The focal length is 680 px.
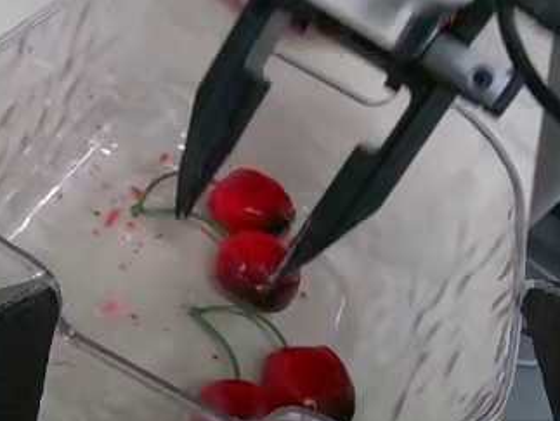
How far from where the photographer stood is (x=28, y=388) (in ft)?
0.28

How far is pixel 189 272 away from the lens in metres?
0.24

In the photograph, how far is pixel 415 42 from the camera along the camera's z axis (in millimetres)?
150

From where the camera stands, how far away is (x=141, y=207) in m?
0.25

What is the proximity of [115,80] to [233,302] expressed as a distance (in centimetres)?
10.5

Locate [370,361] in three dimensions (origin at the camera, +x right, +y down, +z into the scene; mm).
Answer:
(32, 54, 241)

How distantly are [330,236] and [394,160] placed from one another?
0.119 ft

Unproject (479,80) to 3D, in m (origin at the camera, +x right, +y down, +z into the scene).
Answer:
(0.047, -0.031, 0.168)

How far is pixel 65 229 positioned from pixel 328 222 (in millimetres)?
89

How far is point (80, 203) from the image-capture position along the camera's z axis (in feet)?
0.79

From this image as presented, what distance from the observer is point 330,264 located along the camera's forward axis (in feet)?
0.87

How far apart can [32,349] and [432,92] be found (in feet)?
0.41

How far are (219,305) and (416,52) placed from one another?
11.5 cm

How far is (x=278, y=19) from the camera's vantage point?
7.78 inches

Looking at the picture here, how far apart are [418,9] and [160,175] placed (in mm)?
151

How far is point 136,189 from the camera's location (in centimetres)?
25.5

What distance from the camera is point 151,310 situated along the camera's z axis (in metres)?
0.22

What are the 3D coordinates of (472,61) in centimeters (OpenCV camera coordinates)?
(4.5, -3.4, 16.5)
